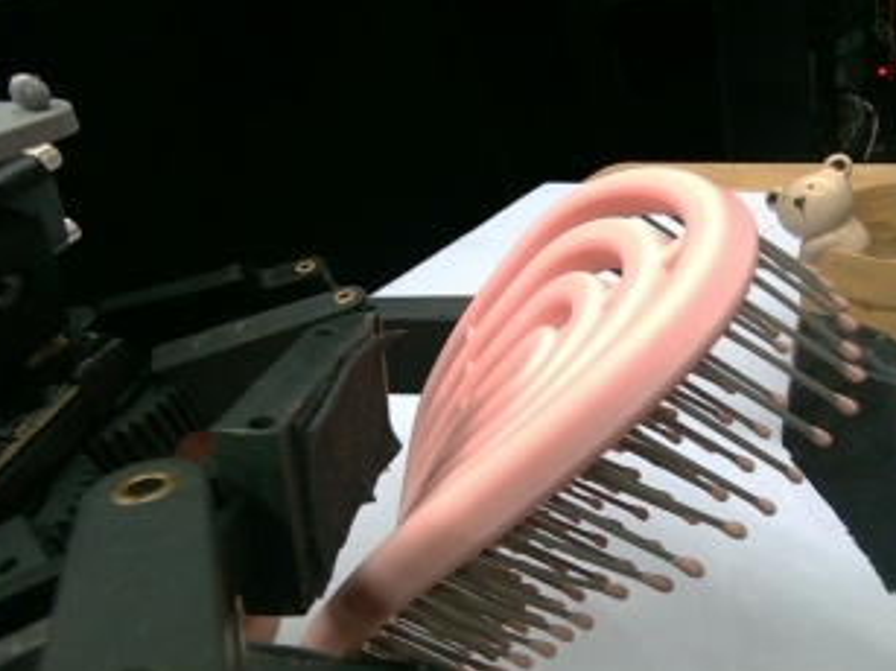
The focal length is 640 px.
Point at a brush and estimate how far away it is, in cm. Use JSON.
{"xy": [643, 272], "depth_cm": 8.3}
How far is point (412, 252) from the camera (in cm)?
143.7
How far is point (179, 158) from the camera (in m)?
1.070
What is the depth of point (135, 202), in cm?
103.7
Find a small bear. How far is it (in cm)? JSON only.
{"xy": [812, 202], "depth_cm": 23.3}
